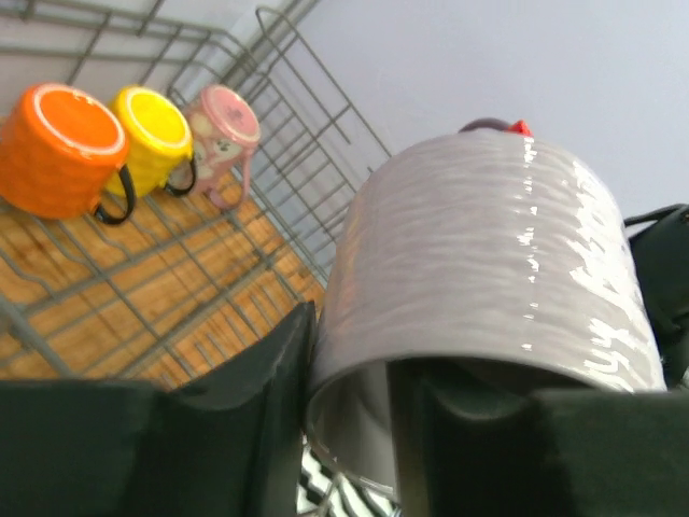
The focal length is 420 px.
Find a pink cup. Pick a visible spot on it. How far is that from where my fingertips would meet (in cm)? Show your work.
Where the fingertips would meet: at (349, 314), depth: about 14.9 cm
Pink cup: at (226, 129), depth: about 47.1 cm
Ahead = object depth - fingertip depth = 47.1 - 14.9 = 32.2 cm
Right of the fingertips: about -13.9 cm
Down from the fingertips: about -16.7 cm
Total distance = sqrt(ahead^2 + right^2 + down^2) = sqrt(32.2^2 + (-13.9)^2 + (-16.7)^2) = 38.8 cm
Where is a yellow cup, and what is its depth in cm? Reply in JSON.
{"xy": [156, 128], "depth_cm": 42.2}
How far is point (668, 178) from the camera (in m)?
0.586
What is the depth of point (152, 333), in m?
0.423
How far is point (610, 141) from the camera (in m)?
0.590
